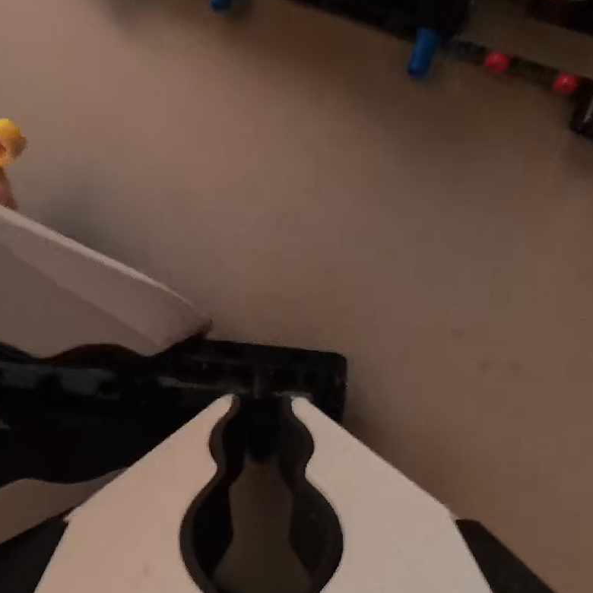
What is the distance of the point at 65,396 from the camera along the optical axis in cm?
15.3

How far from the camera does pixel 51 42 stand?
17.4 centimetres

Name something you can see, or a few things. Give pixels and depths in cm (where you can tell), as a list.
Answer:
- beige table (566, 448): 15.7 cm
- small black pin (261, 437)

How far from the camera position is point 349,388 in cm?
16.1

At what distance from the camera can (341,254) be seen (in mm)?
165

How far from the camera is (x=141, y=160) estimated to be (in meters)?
0.170

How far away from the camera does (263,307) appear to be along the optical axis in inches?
6.49

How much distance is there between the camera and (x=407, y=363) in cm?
16.1
